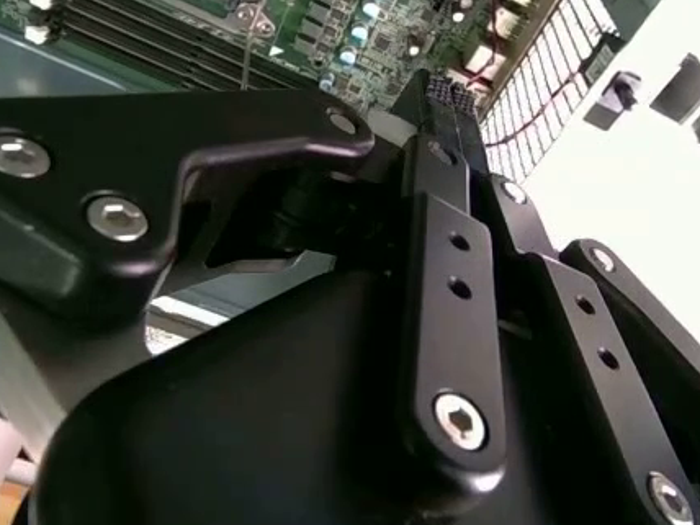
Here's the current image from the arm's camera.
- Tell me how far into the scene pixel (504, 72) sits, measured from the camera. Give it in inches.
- The camera is 12.2 inches from pixel (504, 72).
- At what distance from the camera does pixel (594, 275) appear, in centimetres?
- It's 12.1 centimetres away.
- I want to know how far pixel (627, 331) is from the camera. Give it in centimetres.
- 11.6 centimetres or so.
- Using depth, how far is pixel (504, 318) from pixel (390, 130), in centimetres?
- They're about 5.2 centimetres apart.
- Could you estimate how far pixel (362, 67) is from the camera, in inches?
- That's 13.6 inches.
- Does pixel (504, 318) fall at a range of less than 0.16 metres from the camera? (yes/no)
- yes
